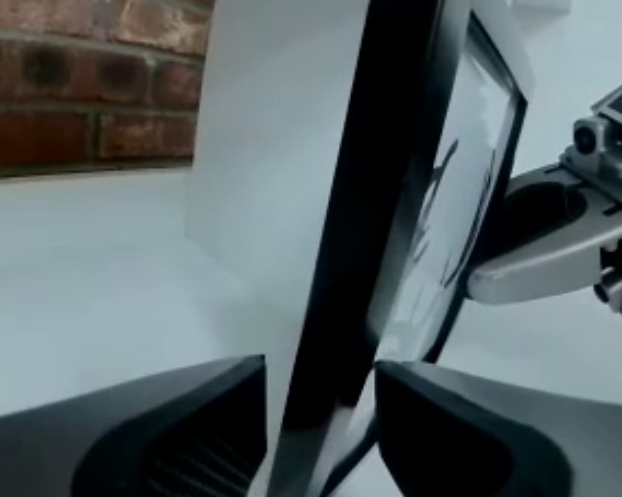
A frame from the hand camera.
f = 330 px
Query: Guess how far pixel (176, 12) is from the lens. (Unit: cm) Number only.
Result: 27.4
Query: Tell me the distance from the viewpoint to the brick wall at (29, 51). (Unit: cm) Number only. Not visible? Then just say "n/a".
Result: 19.9
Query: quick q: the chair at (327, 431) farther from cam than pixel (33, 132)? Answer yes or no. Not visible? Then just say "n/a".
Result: n/a
